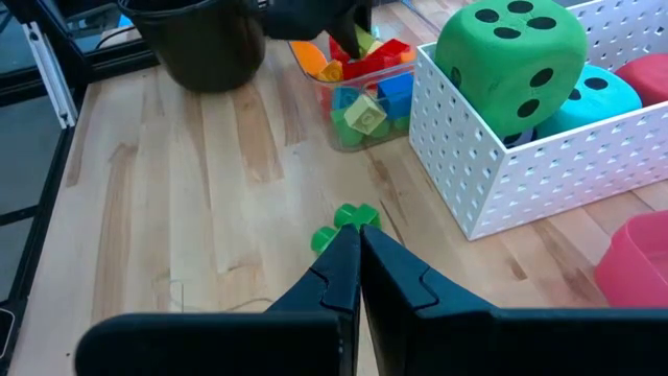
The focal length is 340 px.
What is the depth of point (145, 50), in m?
0.581
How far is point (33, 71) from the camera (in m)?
0.568
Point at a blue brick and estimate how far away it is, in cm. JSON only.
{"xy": [395, 88], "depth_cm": 36.5}
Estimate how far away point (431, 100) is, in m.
0.308
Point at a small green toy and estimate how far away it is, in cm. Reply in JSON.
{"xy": [360, 215], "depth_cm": 31.1}
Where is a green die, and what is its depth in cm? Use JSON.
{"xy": [511, 46], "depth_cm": 22.1}
